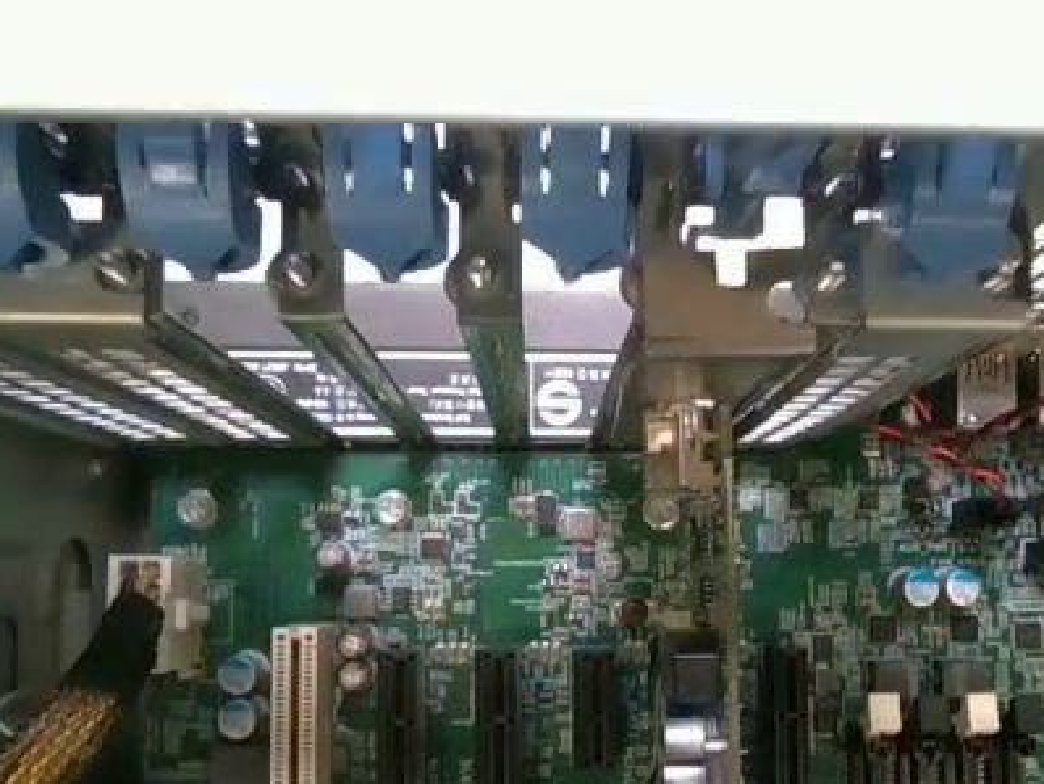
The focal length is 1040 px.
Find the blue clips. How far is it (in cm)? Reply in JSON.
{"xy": [384, 187], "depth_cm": 10.3}
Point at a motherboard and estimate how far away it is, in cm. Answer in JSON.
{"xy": [452, 530], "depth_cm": 22.6}
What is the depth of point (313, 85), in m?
0.075
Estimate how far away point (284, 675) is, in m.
0.210
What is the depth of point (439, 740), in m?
0.221
